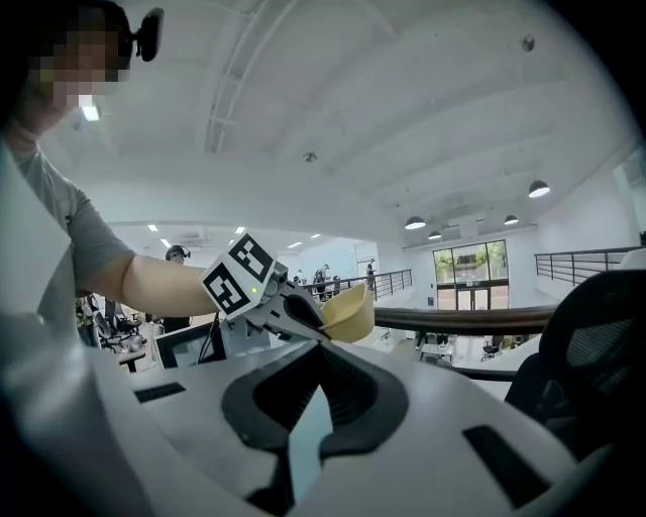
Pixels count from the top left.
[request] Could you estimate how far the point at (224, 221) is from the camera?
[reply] Approximately 2.11 m.
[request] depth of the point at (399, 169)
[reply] Depth: 3.08 m.
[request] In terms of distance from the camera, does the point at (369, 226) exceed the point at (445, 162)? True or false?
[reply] True
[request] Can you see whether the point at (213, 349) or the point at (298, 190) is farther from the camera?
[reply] I think the point at (298, 190).
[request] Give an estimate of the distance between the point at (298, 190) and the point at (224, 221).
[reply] Around 1.60 m, point to point.
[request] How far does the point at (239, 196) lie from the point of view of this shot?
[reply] 2.24 m.
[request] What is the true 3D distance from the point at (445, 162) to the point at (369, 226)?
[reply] Estimated: 2.72 m.
